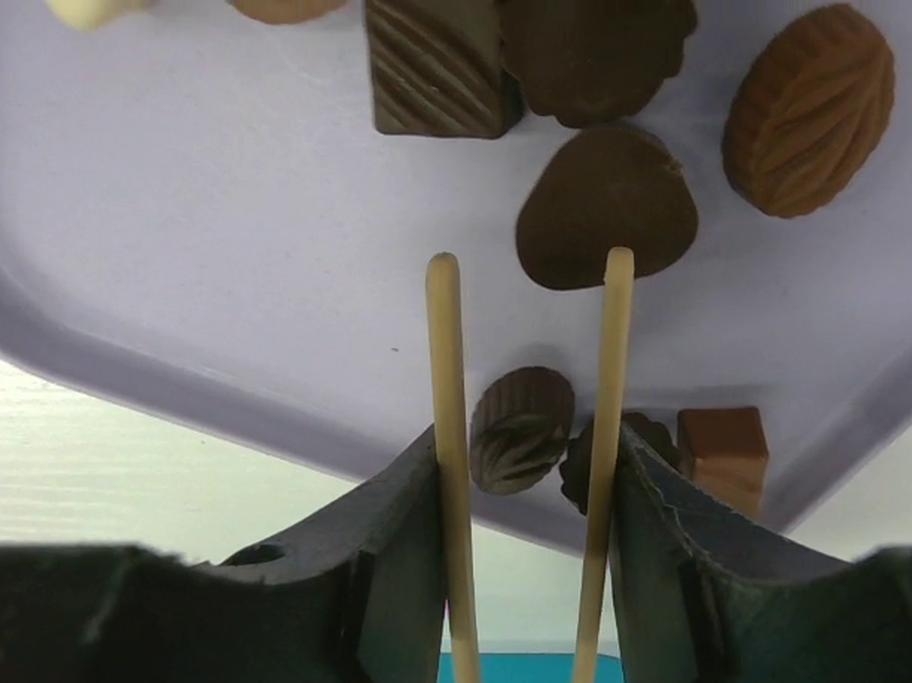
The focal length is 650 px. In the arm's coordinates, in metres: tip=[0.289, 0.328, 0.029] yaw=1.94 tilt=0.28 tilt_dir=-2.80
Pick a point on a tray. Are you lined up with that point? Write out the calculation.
Tray: pixel (177, 226)
Where the gripper would land: (528, 420)
Error right in the picture ≈ -0.076 m
Error up in the picture ≈ 0.044 m
Picture right, in the arm's axes = (cos(yaw), sin(yaw)) = (cos(1.94), sin(1.94)) = (-0.361, 0.933)
Picture up, in the arm's axes = (-sin(yaw), cos(yaw)) = (-0.933, -0.361)
Move = error right * picture right + error up * picture up = -0.076 * (-0.361, 0.933) + 0.044 * (-0.933, -0.361) = (-0.014, -0.087) m
Target = tip + move = (0.289, 0.328) + (-0.014, -0.087) = (0.275, 0.241) m
Distance to move = sqrt((-0.014)^2 + (-0.087)^2) = 0.088 m
Lined up (within 0.02 m)? 0.088 >= 0.02, so no
